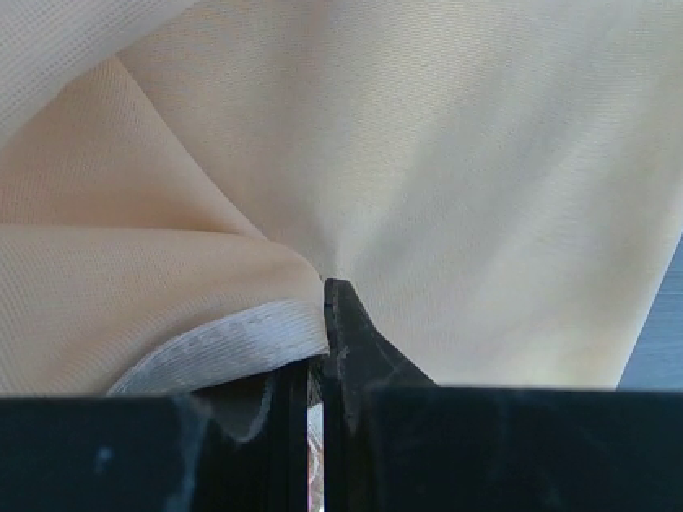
1. How far back from the lens is the spot at x=648, y=280 in inches? Just the number.
8.8
2. Which is the more faraway one, the spot at x=23, y=335 or the spot at x=254, y=134?
spot at x=254, y=134
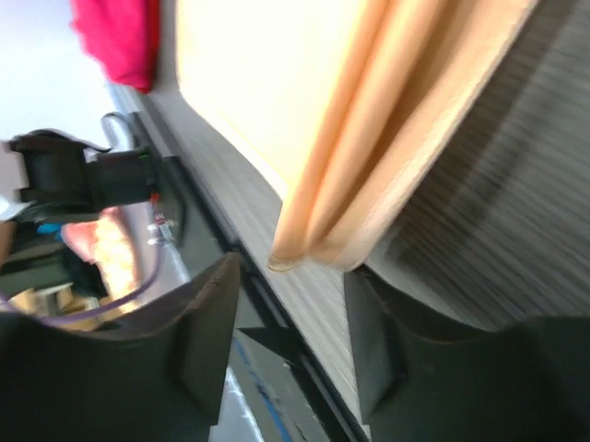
3. How far back from the lens is the spot at x=212, y=120 in inches? Just the number.
10.6
4. Which is the more faraway one, the spot at x=265, y=289 or the spot at x=322, y=164?
spot at x=265, y=289
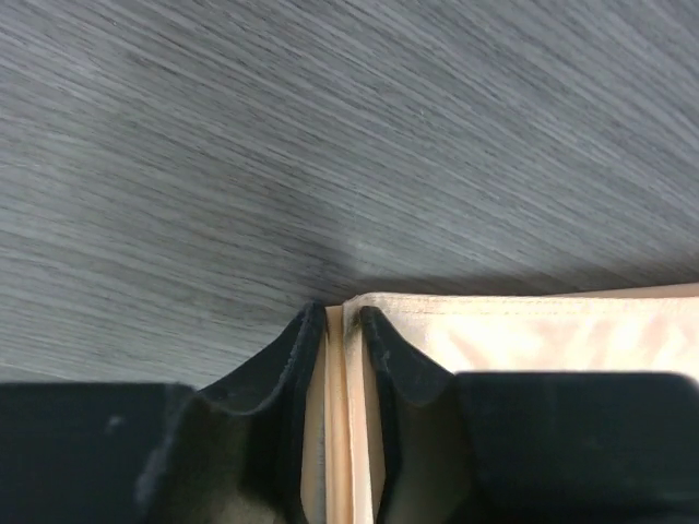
5. How far back from the lens is the spot at x=182, y=205 in inches? Just the number.
5.0
6. Which is the more faraway one, the spot at x=72, y=268 or the spot at x=413, y=258?
spot at x=413, y=258
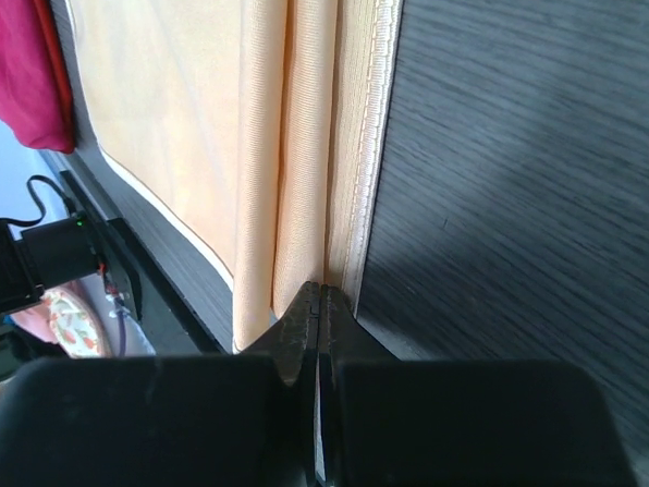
7. How far back from the lens is the spot at x=295, y=38 in inches? Just the number.
4.6
8. Which is the more faraway one, the spot at x=389, y=109 or the spot at x=14, y=64?
spot at x=14, y=64
